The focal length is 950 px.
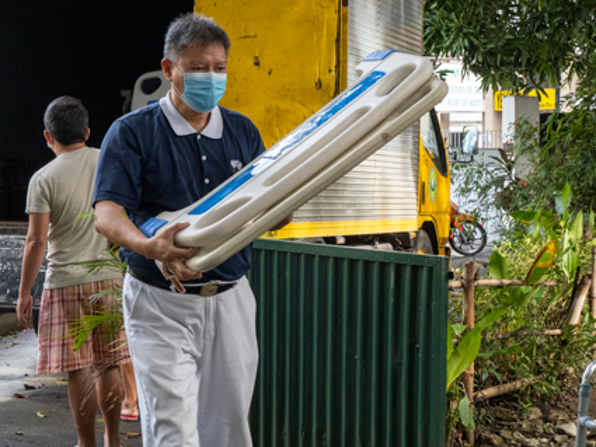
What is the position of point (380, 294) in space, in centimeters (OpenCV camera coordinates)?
(34, 29, 388)

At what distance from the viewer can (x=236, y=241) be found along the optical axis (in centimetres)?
268

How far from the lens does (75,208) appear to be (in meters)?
4.77

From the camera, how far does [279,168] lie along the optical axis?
2724 mm

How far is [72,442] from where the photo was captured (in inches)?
208

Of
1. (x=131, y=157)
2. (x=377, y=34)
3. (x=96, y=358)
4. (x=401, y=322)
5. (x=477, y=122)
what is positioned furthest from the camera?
(x=477, y=122)

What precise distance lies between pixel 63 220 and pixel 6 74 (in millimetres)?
3069

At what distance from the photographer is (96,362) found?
4.80 meters

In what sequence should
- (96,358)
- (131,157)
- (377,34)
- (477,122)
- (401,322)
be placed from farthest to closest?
(477,122)
(377,34)
(96,358)
(401,322)
(131,157)

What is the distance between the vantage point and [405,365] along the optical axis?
3.76 meters

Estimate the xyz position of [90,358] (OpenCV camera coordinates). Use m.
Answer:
(-1.06, 0.69, 4.78)

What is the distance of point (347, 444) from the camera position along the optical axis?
13.1ft

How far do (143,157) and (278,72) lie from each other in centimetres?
252

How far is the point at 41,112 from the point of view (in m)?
7.97

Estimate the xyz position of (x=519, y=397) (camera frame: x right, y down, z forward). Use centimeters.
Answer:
(136, 107, 582)

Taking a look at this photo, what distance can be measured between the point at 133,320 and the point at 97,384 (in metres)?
1.89

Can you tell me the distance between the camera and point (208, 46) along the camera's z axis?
117 inches

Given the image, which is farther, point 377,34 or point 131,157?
point 377,34

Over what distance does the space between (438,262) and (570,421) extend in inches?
105

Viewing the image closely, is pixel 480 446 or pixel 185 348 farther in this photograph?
pixel 480 446

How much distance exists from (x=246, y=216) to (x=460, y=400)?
2697 mm

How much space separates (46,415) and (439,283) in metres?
3.22
